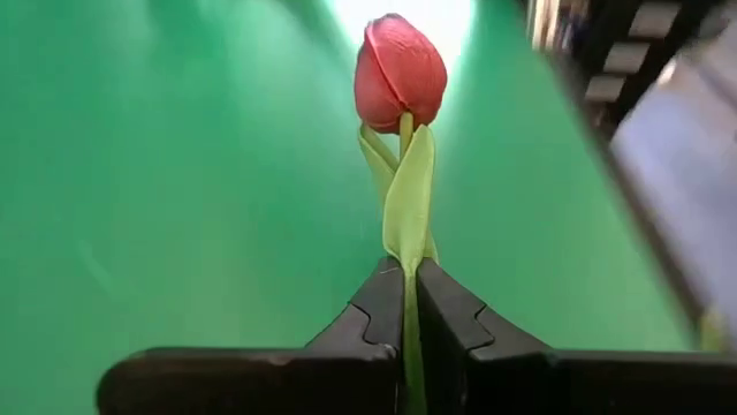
The 3D distance between the red tulip at (401, 70) and pixel (67, 148) comes to 19.6cm.
The estimated depth of pixel (600, 254) from the camera is 18.6cm.
The picture puts the red tulip at (401, 70) at a depth of 12.0cm.
From the lens, pixel (595, 202) is about 20.8cm away.
From pixel (259, 214) to pixel (578, 238) it is 16.3cm.
